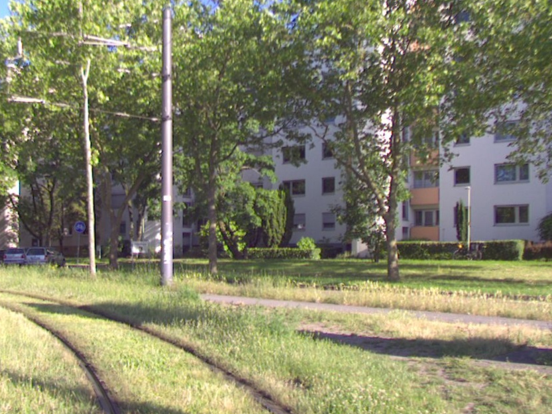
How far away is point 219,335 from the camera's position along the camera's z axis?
892cm

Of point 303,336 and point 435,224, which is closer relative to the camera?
point 303,336

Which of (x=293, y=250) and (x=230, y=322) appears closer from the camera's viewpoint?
(x=230, y=322)

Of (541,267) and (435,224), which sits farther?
(435,224)

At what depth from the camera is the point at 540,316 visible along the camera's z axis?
406 inches

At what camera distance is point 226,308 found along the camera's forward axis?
1177cm

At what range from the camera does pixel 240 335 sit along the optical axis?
8779 millimetres

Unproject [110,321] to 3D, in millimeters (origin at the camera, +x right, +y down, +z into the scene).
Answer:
(-2741, 1843, 10663)

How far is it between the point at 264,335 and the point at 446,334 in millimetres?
2617

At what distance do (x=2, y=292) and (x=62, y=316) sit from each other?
229 inches

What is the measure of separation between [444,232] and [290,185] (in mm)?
13364

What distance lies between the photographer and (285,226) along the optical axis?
51.6m

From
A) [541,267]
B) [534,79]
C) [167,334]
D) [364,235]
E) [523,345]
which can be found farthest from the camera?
[364,235]

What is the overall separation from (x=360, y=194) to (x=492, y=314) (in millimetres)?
29000

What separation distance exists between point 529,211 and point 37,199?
137ft

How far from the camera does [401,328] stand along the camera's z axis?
10.3 meters

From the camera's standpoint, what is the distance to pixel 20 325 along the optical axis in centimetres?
959

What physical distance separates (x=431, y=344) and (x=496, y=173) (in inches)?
1608

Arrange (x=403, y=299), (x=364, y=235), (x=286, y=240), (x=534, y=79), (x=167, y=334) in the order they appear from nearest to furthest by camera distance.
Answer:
1. (x=167, y=334)
2. (x=403, y=299)
3. (x=534, y=79)
4. (x=364, y=235)
5. (x=286, y=240)

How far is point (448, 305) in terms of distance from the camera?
13.4 meters

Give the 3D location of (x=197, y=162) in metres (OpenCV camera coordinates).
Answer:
(-4.35, -2.38, 36.27)

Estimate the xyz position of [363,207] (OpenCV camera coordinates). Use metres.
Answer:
(4.97, 0.05, 39.36)

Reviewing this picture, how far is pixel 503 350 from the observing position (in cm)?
775
